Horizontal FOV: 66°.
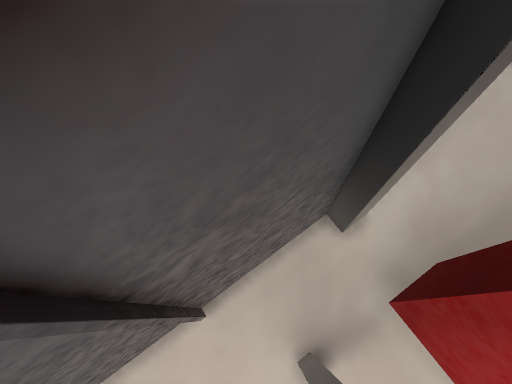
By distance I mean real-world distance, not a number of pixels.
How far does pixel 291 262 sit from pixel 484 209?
2.164 ft

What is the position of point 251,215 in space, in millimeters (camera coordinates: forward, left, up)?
(655, 7, -39)

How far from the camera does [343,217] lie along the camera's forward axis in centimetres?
117.6

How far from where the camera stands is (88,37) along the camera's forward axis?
178mm

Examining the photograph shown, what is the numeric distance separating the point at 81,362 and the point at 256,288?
0.599 m

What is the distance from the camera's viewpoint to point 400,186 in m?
1.332

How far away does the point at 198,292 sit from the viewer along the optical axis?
0.956 metres

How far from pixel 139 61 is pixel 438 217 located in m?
1.281

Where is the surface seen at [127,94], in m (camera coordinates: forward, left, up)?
(0.225, 0.073, 0.056)

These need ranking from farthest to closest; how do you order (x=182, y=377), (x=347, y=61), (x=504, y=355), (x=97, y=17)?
(x=182, y=377)
(x=504, y=355)
(x=347, y=61)
(x=97, y=17)

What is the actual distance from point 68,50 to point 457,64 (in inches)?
16.94

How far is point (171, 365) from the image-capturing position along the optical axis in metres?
1.193

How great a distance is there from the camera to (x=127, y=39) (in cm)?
19.3

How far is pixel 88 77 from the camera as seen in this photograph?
197 millimetres

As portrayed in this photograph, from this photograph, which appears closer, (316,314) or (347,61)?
(347,61)

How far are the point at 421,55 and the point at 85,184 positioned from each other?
0.429 m

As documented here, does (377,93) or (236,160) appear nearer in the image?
(236,160)

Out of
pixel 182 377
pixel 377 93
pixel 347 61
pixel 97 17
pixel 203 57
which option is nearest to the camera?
pixel 97 17

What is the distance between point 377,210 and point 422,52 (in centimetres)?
87.4

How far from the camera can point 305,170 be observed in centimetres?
63.8

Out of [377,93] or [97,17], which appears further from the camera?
[377,93]

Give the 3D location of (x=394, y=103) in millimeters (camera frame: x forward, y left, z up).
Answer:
(607, -213, 136)

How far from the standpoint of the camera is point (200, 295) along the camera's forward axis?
1.016 m
